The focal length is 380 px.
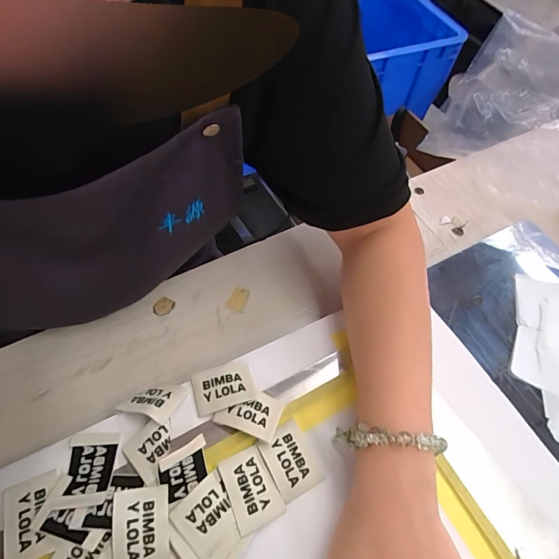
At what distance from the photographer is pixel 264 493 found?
0.872 ft

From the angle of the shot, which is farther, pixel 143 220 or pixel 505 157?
pixel 505 157

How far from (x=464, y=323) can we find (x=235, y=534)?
0.25 m

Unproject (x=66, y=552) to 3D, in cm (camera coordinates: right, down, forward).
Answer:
(-13.5, 17.3, 24.3)

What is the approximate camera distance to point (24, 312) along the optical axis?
11.68 inches

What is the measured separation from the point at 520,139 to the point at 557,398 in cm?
31.9

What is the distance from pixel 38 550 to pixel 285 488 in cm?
16.2

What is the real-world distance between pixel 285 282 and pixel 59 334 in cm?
21.0

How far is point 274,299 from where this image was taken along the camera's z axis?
0.37 meters

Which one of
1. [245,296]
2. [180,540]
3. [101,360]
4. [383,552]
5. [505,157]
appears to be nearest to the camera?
[383,552]

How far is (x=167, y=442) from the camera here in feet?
0.90

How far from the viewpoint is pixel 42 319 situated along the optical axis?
316mm

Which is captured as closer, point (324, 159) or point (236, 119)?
point (236, 119)

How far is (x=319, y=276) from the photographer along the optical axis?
1.285 ft

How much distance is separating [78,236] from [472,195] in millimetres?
427

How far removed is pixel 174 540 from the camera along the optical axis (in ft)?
0.81

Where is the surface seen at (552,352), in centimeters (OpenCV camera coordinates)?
(24.0, 6.4, 33.7)

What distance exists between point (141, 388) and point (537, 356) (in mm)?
343

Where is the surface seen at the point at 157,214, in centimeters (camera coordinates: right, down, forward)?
(-8.6, -4.6, 26.9)

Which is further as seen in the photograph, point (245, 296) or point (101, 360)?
point (245, 296)

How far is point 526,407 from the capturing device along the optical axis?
315 mm

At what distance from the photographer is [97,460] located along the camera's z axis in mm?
273

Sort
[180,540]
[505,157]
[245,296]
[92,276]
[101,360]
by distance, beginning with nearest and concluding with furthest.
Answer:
[180,540]
[92,276]
[101,360]
[245,296]
[505,157]
